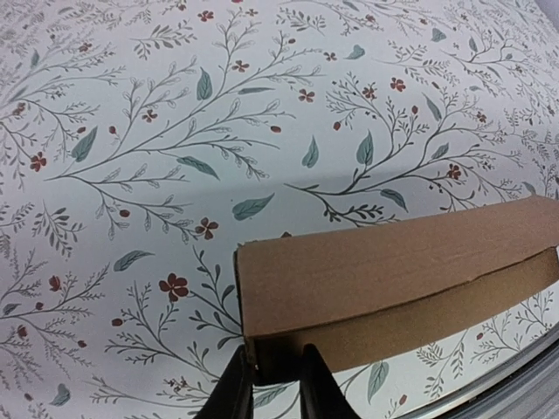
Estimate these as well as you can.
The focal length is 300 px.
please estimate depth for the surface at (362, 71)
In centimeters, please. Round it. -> 25 centimeters
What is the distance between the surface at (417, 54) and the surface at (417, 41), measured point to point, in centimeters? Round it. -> 2 centimeters
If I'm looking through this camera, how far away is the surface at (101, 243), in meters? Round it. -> 0.19 meters
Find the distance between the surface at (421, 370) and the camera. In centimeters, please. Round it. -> 19 centimeters
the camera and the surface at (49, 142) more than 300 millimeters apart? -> No
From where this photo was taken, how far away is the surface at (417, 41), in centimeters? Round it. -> 27 centimeters
